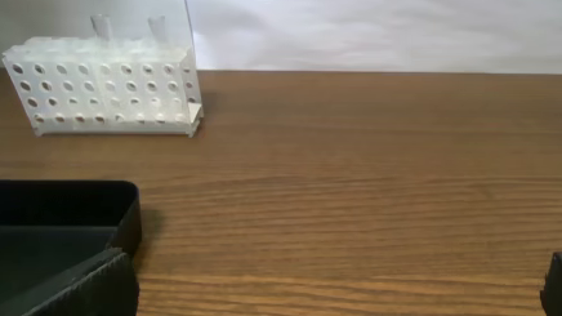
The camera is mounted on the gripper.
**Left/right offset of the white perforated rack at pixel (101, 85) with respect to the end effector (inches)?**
left: 10.7 in

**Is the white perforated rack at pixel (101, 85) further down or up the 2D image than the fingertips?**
up

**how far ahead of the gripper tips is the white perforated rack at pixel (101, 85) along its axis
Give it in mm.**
317 mm

